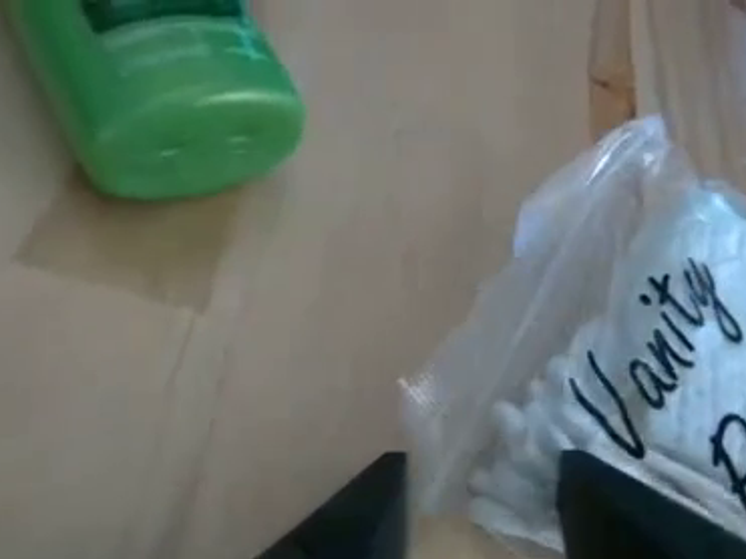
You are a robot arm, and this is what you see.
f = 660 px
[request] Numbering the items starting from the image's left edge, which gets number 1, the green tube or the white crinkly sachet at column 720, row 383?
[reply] the green tube
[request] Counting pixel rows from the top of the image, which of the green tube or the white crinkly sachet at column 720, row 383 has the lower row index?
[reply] the green tube
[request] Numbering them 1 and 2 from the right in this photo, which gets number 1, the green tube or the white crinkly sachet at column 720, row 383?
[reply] the white crinkly sachet
